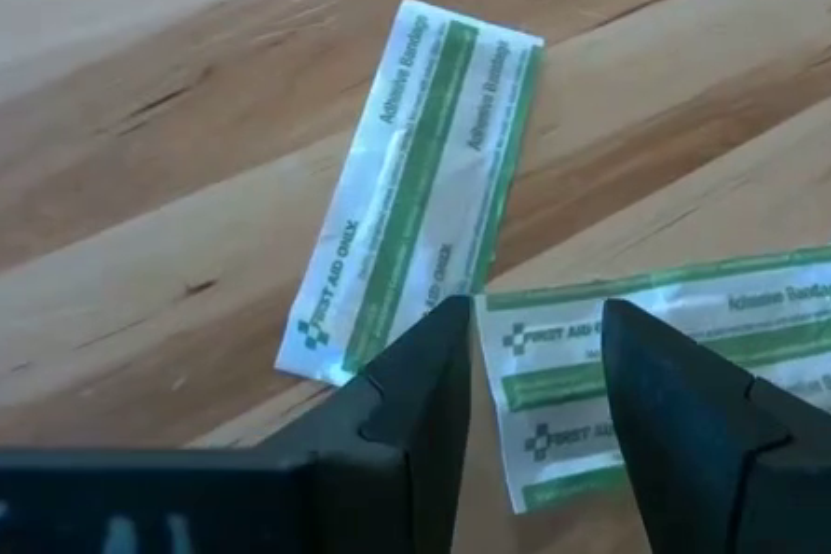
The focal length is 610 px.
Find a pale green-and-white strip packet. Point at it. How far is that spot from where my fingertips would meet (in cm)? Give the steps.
Where the fingertips would meet: at (548, 331), depth ≈ 11.0 cm
Pale green-and-white strip packet: at (407, 239), depth ≈ 12.7 cm
Ahead = object depth - fingertip depth = 12.7 - 11.0 = 1.7 cm
Right of the fingertips ≈ -2.8 cm
Down from the fingertips ≈ -1.6 cm
Straight-line distance = √(ahead² + right² + down²) = √(1.7² + (-2.8)² + (-1.6)²) = 3.6 cm
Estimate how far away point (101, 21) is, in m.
0.133
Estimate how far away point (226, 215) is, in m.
0.123
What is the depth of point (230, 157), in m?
0.127
